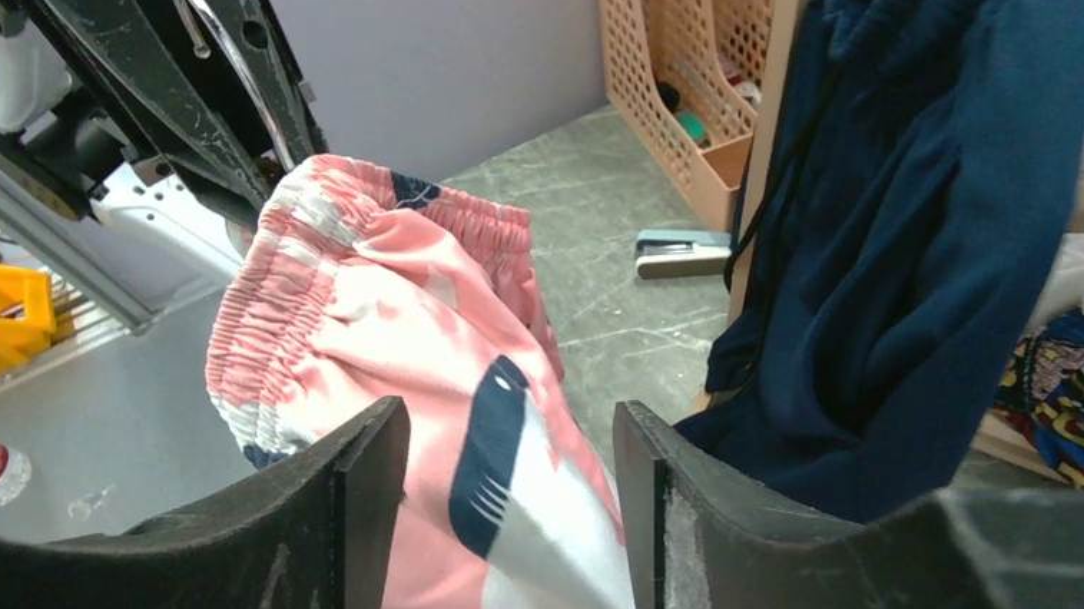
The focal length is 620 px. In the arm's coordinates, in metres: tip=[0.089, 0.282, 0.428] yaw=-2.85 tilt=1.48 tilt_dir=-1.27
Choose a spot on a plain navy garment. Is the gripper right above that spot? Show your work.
Plain navy garment: pixel (940, 90)
Going straight down, the gripper lands at: (523, 442)
Error right in the picture: about 0.155 m
Error up in the picture: about 0.136 m
Picture right, in the arm's axes = (cos(yaw), sin(yaw)) = (cos(-2.85), sin(-2.85)) = (-0.958, -0.287)
Picture up, in the arm's axes = (-sin(yaw), cos(yaw)) = (0.287, -0.958)
Move = error right * picture right + error up * picture up = 0.155 * (-0.958, -0.287) + 0.136 * (0.287, -0.958) = (-0.109, -0.175) m
Goal = tip + move = (0.089, 0.282) + (-0.109, -0.175) = (-0.020, 0.107) m
Length of the move = sqrt((-0.109)^2 + (-0.175)^2) = 0.206 m
Lined up (within 0.02 m)? 0.206 >= 0.02, so no
